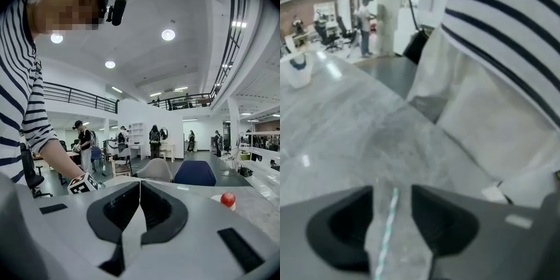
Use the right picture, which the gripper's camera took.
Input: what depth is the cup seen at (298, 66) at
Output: 6.0 in
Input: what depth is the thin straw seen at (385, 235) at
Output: 5.0 in
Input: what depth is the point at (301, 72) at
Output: 6.6 in
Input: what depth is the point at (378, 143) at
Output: 7.5 in
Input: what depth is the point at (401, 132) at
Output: 8.4 in
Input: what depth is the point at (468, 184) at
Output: 7.9 in
